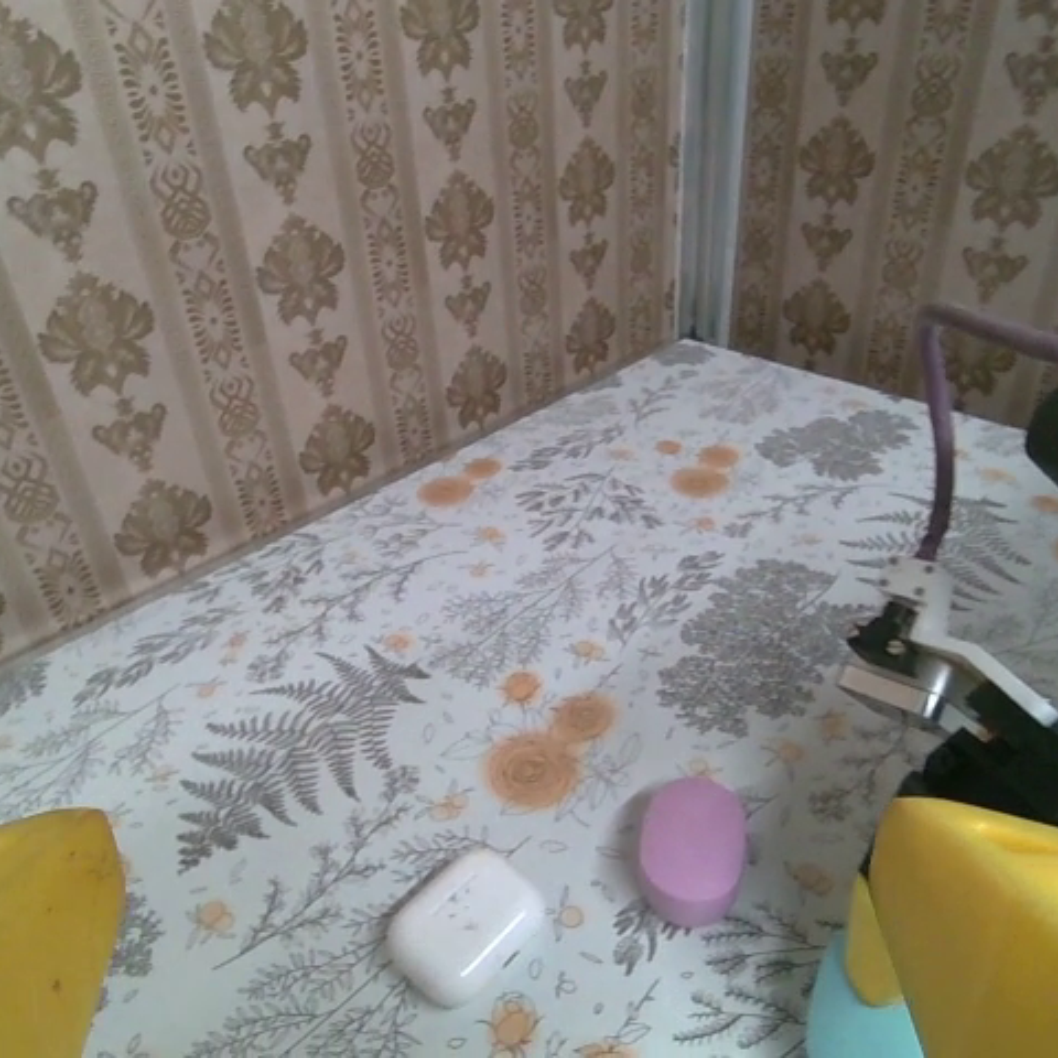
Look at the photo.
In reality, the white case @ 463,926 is 5.6 cm wide.
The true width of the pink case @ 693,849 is 4.3 cm.
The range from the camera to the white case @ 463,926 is 32.2 cm.
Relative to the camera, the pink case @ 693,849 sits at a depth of 33.7 cm.
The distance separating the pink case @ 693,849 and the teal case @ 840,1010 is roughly 7.6 cm.
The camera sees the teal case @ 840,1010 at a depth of 27.5 cm.
